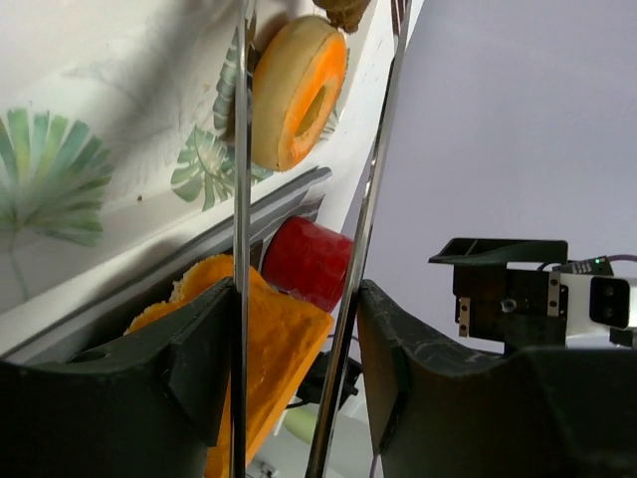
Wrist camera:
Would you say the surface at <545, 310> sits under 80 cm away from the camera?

yes

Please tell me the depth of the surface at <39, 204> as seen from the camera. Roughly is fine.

The depth is 14 cm.

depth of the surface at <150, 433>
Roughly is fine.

7 cm, roughly.

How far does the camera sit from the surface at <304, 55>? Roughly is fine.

Approximately 21 cm.

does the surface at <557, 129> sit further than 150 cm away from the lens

no

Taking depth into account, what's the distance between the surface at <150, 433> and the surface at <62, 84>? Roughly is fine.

Roughly 12 cm in a straight line.

